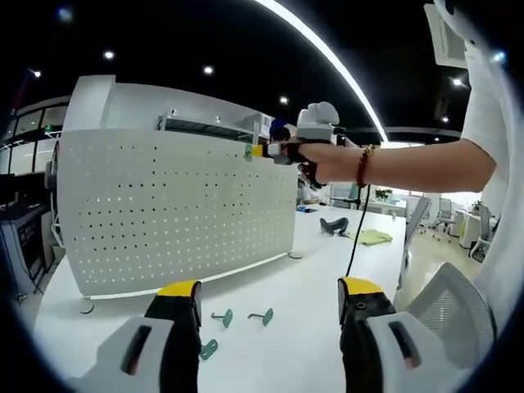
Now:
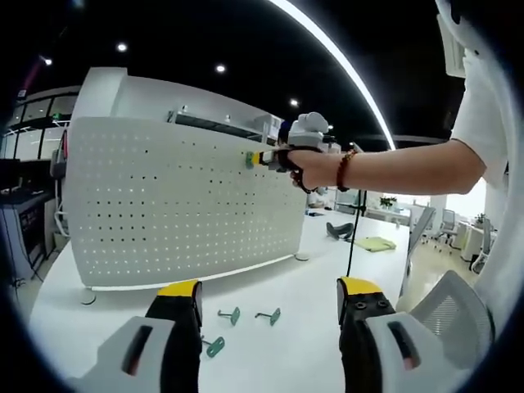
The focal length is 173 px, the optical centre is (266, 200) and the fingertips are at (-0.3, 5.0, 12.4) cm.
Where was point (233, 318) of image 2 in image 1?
[226, 320]
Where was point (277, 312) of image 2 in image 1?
[270, 312]
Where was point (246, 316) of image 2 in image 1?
[238, 317]
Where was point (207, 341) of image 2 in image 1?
[201, 344]
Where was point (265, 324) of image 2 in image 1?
[258, 325]
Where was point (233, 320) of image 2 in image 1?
[226, 322]
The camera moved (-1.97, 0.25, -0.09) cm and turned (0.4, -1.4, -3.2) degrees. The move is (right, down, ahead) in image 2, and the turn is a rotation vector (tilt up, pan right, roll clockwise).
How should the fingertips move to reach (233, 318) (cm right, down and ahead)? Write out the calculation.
Match in image 1: (226, 320)
Lens distortion: too large to triangulate
Depth by eye ≈ 26.5 cm
Right of the camera ≈ -6.1 cm
Down from the camera ≈ 21.9 cm
From the fingertips = (right, down, depth) - fingertips = (-6.1, 21.9, 26.5) - (-0.3, 5.0, 12.4) = (-5.8, 16.9, 14.1) cm
Between the fingers? no
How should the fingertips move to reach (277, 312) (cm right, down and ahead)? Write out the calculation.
Match in image 1: (270, 312)
Lens distortion: too large to triangulate
Depth by eye ≈ 29.7 cm
Right of the camera ≈ 2.4 cm
Down from the camera ≈ 22.6 cm
From the fingertips = (right, down, depth) - fingertips = (2.4, 22.6, 29.7) - (-0.3, 5.0, 12.4) = (2.7, 17.6, 17.3) cm
Between the fingers? no
